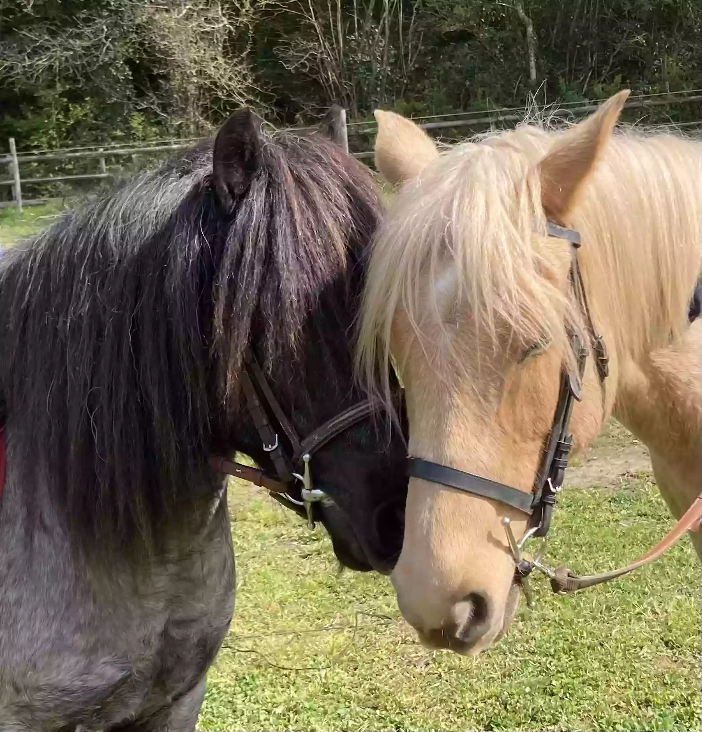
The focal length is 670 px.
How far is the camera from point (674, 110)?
34.8 feet

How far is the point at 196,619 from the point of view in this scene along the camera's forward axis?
156cm

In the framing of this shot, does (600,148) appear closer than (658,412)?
Yes

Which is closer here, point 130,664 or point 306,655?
point 130,664

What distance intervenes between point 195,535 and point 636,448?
3571 millimetres

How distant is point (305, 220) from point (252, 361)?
11.5 inches

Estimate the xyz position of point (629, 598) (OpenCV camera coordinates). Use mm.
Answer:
(1260, 1049, 3016)

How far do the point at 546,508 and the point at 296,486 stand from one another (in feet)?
1.62

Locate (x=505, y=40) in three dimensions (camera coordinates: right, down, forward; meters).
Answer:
(3.46, -7.30, 14.99)

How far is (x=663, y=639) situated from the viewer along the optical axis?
2.77 m

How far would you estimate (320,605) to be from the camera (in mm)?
3117

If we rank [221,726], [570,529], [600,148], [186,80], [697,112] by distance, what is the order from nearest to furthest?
[600,148]
[221,726]
[570,529]
[697,112]
[186,80]

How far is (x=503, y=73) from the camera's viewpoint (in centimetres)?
1482

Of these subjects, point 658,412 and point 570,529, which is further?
point 570,529

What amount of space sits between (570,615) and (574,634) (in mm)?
121

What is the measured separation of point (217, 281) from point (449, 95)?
50.6 feet

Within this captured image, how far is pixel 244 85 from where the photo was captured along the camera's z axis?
1306 centimetres

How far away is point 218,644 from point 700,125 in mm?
8341

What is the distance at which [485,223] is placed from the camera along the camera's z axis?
1.16 meters

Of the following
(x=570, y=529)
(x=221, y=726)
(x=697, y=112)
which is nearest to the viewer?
(x=221, y=726)

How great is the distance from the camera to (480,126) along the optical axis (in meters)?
11.4

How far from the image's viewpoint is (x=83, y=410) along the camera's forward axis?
4.41ft

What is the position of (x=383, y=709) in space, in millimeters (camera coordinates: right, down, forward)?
(123, 1309, 2547)
